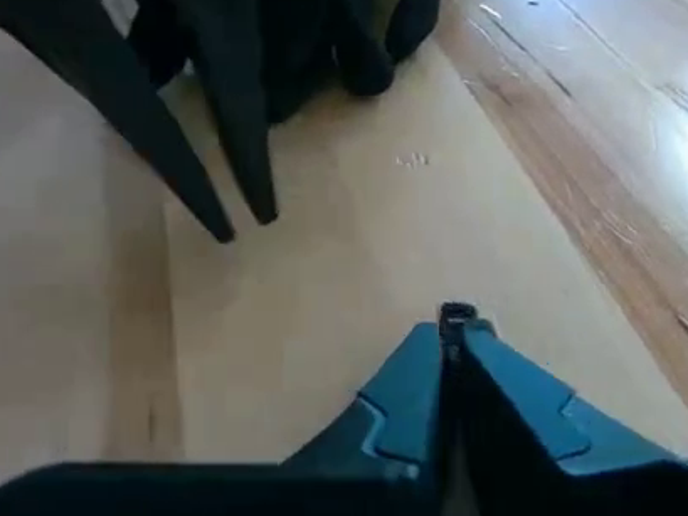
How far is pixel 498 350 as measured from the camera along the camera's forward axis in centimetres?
8.8

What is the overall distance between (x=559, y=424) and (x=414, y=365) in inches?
1.04

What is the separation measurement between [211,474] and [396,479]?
1.2 cm

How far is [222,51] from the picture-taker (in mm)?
130

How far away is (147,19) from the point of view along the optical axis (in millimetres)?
157

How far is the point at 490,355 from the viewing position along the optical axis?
3.43 inches

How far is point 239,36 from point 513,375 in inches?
3.95

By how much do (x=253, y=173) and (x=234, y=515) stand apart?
0.107 metres

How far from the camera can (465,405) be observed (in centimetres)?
9.0

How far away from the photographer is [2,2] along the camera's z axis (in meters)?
0.112

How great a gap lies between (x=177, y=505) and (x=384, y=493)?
1.3 centimetres

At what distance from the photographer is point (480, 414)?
0.268 ft

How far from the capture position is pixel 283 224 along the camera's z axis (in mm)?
138

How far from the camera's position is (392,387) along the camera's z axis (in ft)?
0.250

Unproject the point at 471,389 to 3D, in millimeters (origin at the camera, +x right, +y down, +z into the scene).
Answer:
(21, 21, 85)

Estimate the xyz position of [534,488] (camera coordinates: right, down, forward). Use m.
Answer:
(0.022, 0.026, 0.060)

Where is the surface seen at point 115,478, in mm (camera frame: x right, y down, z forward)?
(-14, 14, 36)
